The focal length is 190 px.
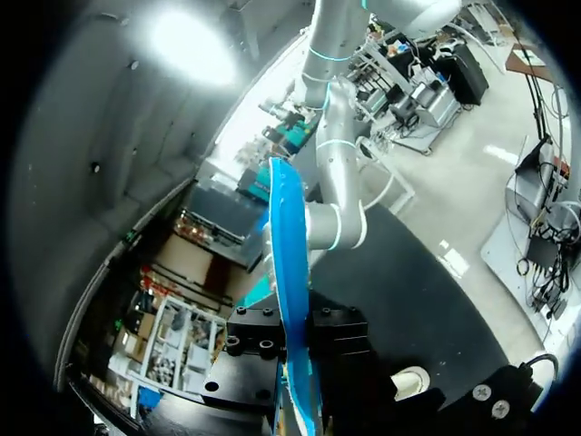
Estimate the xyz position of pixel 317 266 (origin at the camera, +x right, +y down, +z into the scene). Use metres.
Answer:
(0.086, 0.175, 0.763)

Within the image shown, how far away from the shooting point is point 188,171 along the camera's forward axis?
4334 mm

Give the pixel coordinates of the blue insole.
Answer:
[288, 272]

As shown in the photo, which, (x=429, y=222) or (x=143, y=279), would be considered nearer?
(x=429, y=222)

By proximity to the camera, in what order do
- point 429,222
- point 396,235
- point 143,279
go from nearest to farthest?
point 396,235 < point 429,222 < point 143,279

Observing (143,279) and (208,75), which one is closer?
(143,279)

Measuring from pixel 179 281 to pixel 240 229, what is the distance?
1.538 meters

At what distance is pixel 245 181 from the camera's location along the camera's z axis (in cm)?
185.5

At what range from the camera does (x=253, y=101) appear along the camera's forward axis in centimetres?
381.4

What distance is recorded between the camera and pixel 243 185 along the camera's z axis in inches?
73.96

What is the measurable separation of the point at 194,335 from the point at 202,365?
425 mm

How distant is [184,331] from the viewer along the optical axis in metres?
1.800

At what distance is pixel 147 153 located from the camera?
2.527 metres

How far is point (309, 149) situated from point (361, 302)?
1.691 metres

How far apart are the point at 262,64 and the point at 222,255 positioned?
14.562 feet

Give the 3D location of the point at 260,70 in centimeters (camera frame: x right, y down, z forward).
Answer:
(-82.9, -353.7, 333.7)

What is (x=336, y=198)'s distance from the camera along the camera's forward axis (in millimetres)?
365

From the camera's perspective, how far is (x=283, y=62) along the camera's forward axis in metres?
3.177
